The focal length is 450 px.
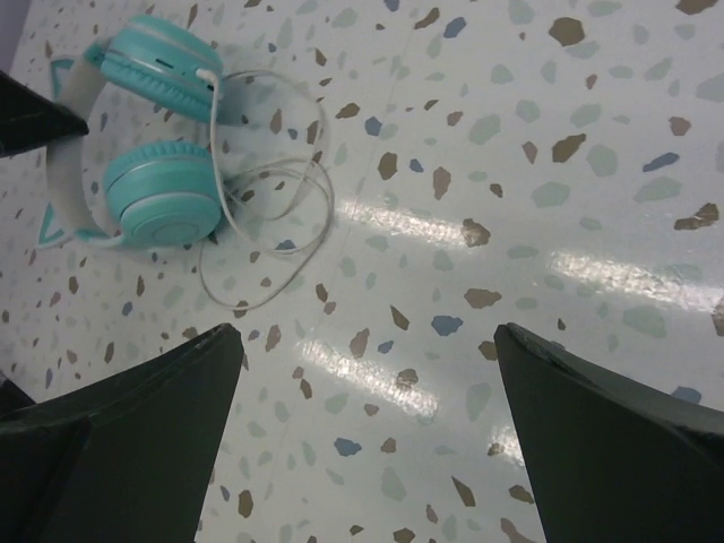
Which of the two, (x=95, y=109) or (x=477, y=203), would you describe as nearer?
(x=477, y=203)

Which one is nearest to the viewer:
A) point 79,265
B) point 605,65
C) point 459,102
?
point 605,65

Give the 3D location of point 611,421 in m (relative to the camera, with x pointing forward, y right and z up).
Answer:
(0.079, 0.043, -0.026)

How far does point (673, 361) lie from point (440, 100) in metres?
0.20

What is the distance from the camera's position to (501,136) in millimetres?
265

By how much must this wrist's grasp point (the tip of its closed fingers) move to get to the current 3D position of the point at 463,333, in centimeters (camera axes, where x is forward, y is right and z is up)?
(11.2, 5.5, -1.4)

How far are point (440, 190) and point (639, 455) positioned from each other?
0.22 m

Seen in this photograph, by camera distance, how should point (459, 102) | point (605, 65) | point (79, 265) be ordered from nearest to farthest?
point (605, 65) < point (459, 102) < point (79, 265)

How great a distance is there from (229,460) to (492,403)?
0.667ft

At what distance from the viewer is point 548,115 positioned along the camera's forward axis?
25.4 centimetres

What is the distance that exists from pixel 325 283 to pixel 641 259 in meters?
0.19

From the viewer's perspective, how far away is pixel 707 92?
0.718 ft

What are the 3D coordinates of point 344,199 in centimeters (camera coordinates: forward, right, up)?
(31.2, -1.9, 5.5)

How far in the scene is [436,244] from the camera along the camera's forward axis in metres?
0.28

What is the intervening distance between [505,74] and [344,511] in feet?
0.95

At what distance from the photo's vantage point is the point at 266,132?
35.5cm

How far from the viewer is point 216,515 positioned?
32.9 cm

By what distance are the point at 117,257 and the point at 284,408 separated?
24.4cm

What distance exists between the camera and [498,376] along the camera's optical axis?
0.25 metres

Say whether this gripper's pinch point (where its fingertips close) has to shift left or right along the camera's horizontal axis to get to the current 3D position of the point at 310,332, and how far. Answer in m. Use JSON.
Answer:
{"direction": "left", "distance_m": 0.041}

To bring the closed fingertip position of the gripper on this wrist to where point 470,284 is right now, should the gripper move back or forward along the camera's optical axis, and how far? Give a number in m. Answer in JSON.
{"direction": "forward", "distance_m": 0.113}

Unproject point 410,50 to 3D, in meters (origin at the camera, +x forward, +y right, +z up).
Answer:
(0.303, 0.027, 0.156)

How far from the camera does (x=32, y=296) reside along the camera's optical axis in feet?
1.61

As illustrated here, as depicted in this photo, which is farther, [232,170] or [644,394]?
[232,170]

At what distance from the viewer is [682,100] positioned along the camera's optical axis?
22.3 cm

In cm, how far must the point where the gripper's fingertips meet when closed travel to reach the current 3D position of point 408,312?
13.1

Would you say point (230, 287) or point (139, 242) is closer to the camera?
point (139, 242)
